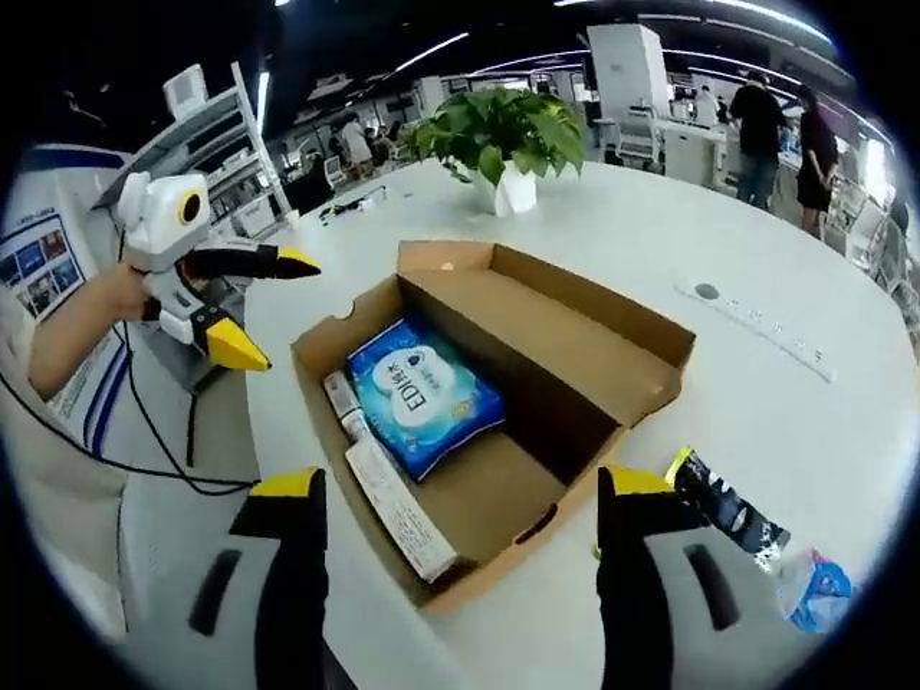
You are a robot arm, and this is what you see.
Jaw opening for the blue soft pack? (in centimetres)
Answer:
10.4
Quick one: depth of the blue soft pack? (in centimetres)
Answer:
27.8
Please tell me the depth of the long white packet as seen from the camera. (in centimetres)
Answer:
18.0
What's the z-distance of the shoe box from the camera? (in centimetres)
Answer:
23.2
